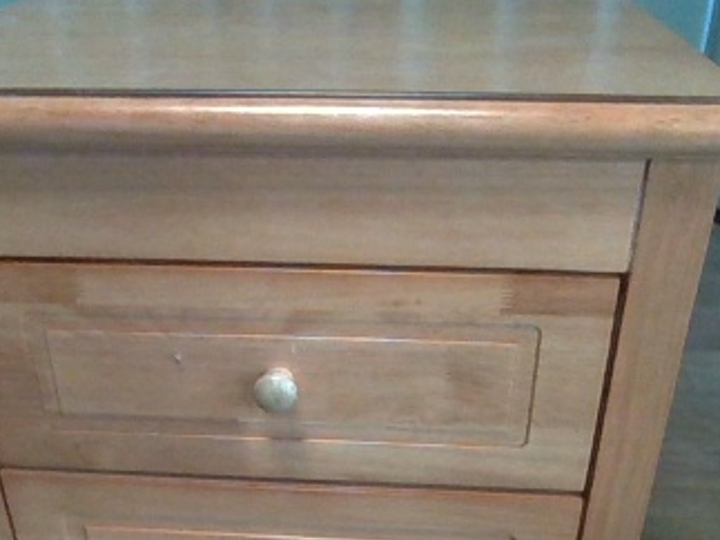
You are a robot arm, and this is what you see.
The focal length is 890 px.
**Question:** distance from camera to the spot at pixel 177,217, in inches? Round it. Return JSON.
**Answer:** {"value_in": 19}

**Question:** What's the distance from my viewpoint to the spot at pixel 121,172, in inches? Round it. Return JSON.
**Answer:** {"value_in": 18}

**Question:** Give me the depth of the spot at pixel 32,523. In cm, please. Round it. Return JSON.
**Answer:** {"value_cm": 57}

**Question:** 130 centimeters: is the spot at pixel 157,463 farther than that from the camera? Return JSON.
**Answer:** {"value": false}

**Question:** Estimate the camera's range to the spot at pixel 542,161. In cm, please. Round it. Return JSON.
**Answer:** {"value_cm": 45}

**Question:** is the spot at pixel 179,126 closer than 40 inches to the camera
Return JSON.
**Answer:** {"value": true}

